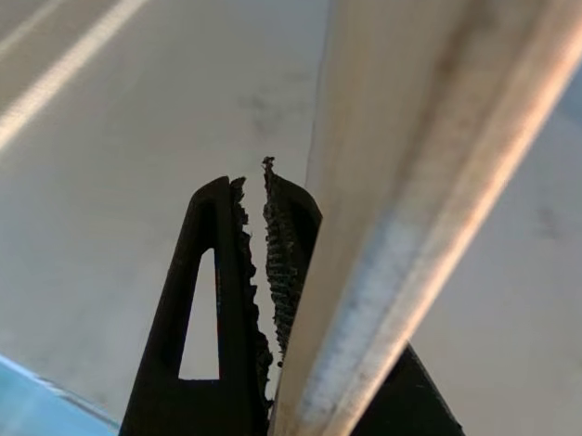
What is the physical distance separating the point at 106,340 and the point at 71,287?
41mm

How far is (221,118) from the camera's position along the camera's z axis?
446mm

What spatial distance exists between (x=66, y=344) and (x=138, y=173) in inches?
5.09

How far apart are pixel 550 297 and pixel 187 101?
28.5 cm

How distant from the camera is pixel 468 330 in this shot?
39.3 cm

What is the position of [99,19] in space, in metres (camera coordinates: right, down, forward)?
(-0.151, -0.158, 0.458)

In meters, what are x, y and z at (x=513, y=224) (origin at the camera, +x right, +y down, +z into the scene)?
(0.153, 0.005, 0.450)

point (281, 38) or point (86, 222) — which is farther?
point (281, 38)

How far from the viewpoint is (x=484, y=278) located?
0.418m

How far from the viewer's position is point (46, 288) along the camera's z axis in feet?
1.120

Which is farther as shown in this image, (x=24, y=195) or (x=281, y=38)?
(x=281, y=38)

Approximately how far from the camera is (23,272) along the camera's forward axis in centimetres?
34.4

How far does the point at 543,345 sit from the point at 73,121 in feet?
1.130

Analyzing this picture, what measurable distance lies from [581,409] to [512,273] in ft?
0.299

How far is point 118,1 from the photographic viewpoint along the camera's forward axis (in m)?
0.474

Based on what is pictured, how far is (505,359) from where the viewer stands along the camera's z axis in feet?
1.278

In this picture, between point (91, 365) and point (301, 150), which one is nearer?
point (91, 365)

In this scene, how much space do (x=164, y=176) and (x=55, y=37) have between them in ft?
0.471

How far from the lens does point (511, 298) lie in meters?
0.415

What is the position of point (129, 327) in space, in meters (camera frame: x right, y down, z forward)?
(-0.094, 0.064, 0.340)

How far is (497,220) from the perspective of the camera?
0.445 m
